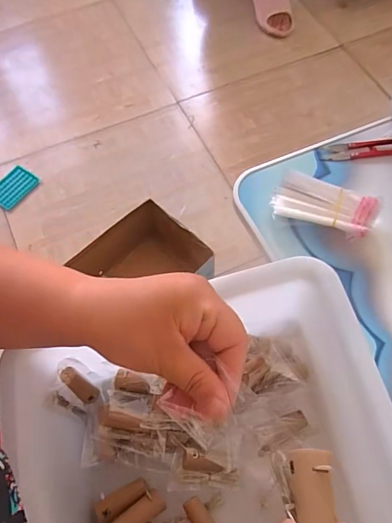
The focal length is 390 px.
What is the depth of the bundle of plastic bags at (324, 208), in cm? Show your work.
Edge pixels: (274, 190), (376, 218)
Real span ≈ 11.3 cm
Apparent span = sqrt((376 - 274)^2 + (218 - 190)^2) = 106 px
Distance from the camera = focal length * real span / apparent span = 390 * 11.3 / 106 = 41.6 cm
